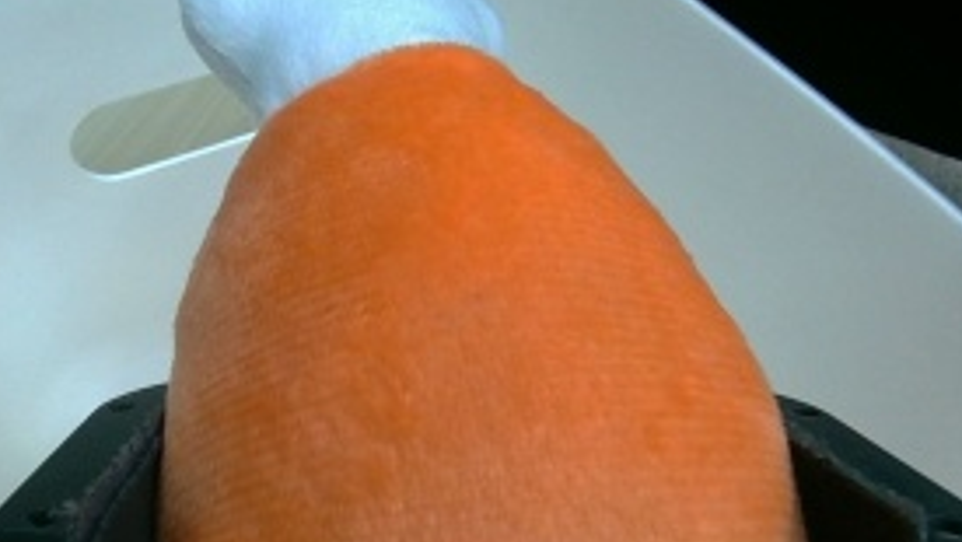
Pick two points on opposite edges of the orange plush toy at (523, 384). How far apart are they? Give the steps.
Real size ≈ 5.7 cm
Opposite edges: (173, 384), (764, 384)
Size in the image = 764 − 173 = 591 px
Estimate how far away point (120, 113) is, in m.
0.334
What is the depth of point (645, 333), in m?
0.065
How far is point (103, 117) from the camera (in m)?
0.332
